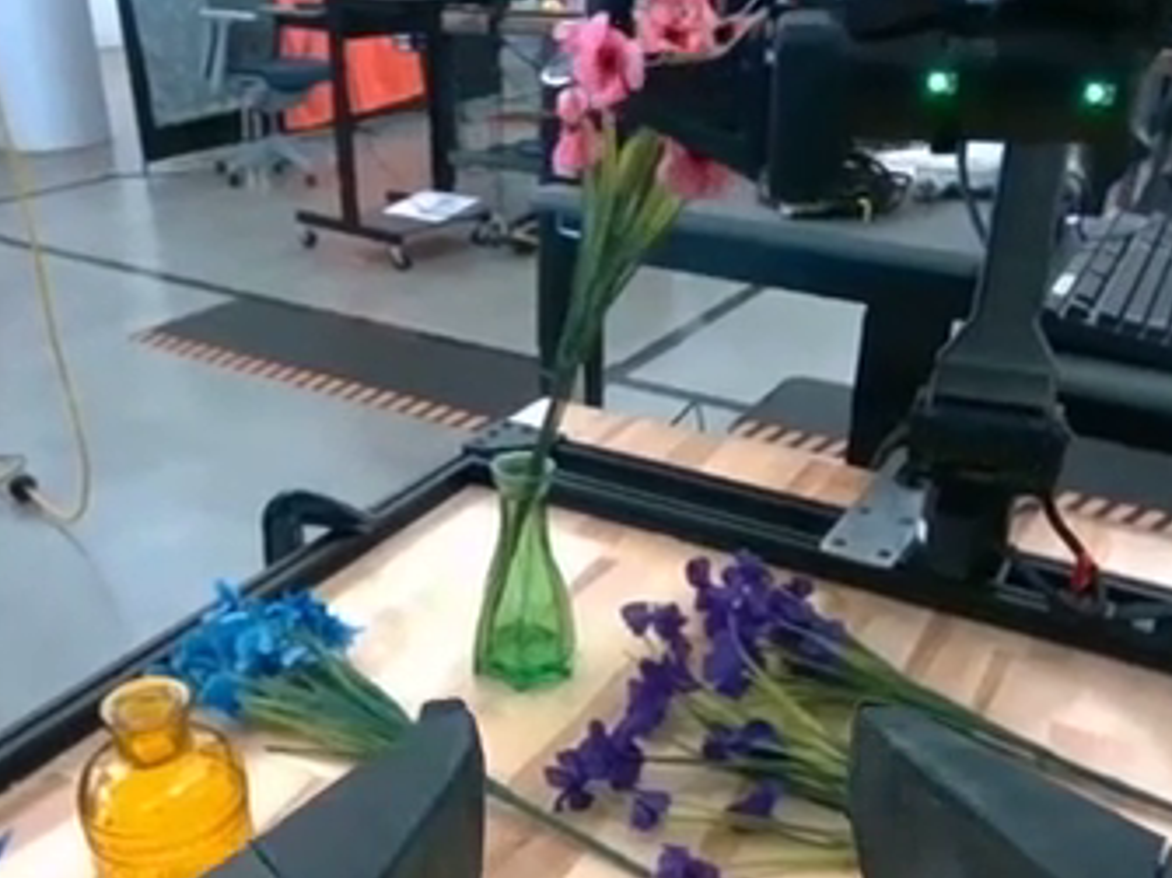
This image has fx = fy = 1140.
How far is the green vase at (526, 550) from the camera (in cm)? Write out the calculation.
True size ≈ 13.6 cm
Edge pixels: (526, 452), (526, 687)
Apparent size = 687 − 452 = 235 px
Distance from the camera = focal length × true size / apparent size = 1140 × 13.6 / 235 = 66.0 cm
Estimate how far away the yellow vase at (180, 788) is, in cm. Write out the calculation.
True size ≈ 6.0 cm
Edge pixels: (82, 815), (241, 772)
Apparent size = √((241 − 82)² + (815 − 772)²) = 165 px
Distance from the camera = focal length × true size / apparent size = 1140 × 6.0 / 165 = 41.5 cm
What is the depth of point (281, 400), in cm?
325.7
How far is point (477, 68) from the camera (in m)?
4.909
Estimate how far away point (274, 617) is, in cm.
66.0
